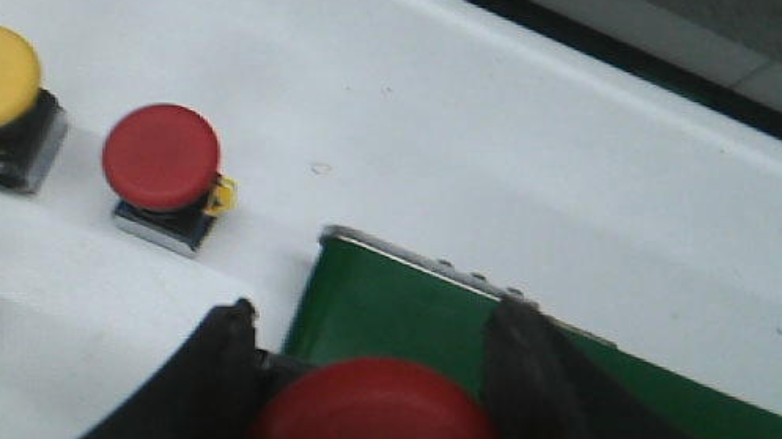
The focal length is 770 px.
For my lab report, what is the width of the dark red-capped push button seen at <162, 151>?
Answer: It measures about 4 centimetres.
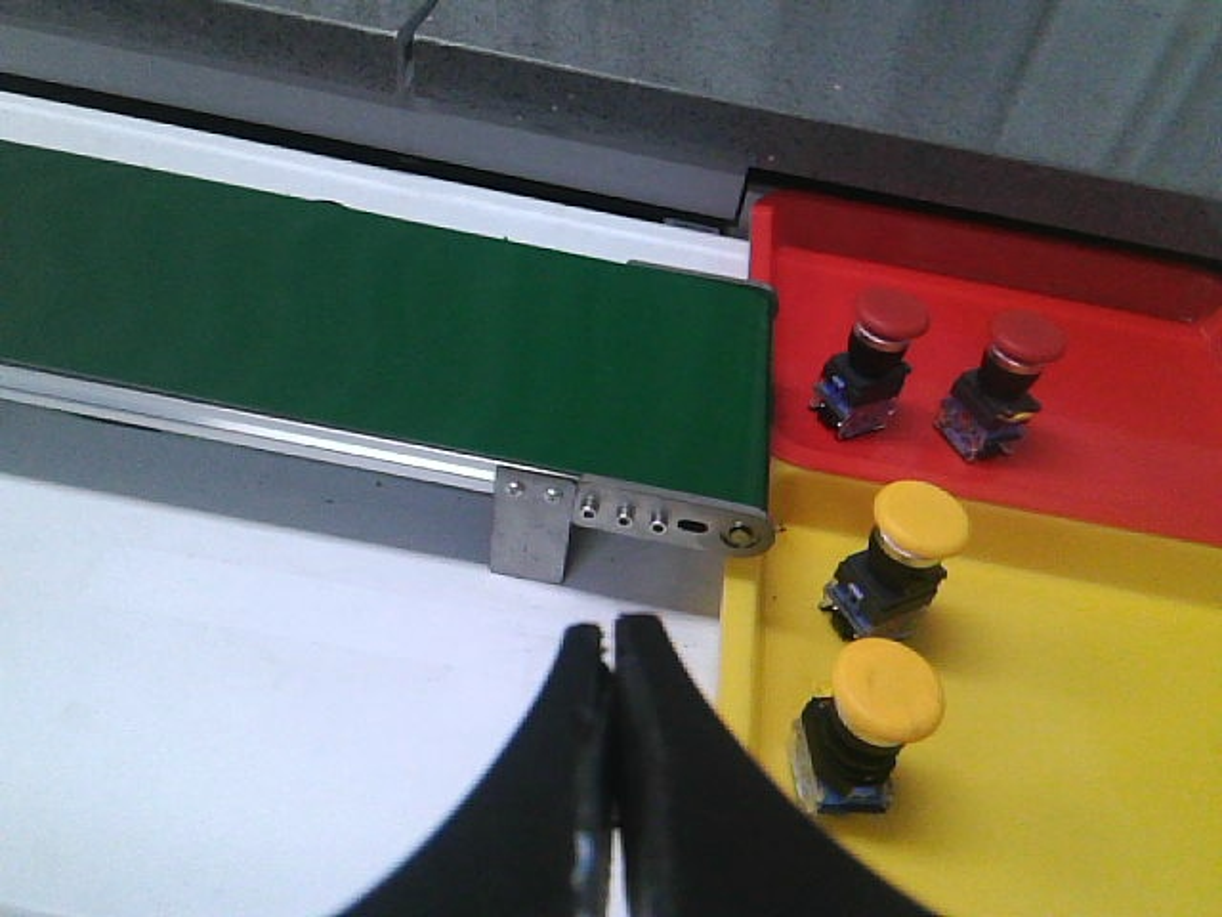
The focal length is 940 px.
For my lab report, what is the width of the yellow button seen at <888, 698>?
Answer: It measures about 4 centimetres.
